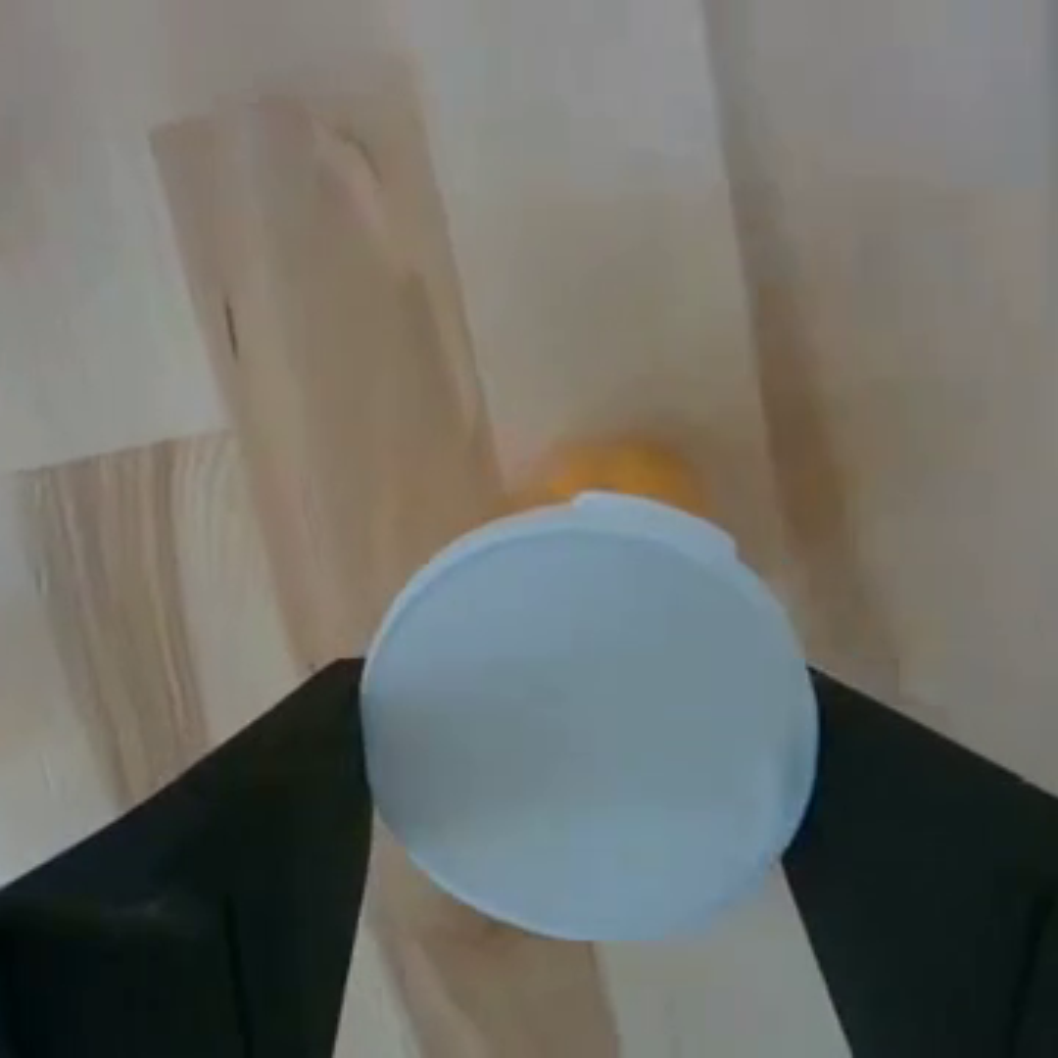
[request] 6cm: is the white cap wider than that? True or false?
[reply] False.
